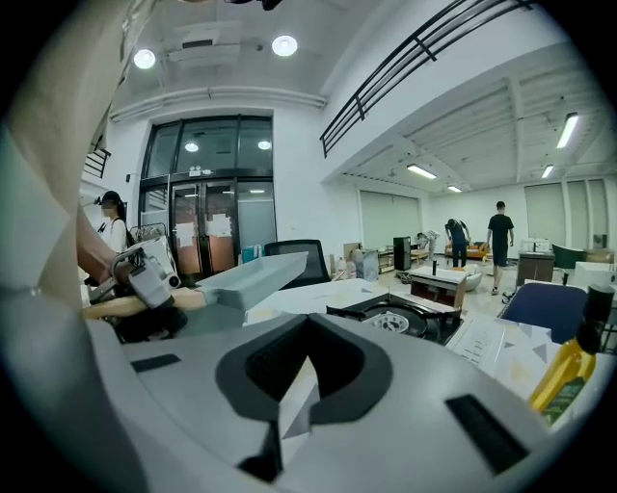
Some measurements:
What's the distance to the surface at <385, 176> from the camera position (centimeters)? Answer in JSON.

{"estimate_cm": 371.6}

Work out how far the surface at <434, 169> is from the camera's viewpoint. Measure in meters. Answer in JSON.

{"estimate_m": 2.683}

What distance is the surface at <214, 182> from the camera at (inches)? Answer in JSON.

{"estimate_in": 114.2}

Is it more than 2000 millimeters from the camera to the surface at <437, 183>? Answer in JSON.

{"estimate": true}

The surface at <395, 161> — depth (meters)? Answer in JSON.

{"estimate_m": 2.758}

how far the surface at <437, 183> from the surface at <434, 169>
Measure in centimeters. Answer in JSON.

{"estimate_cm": 145.6}

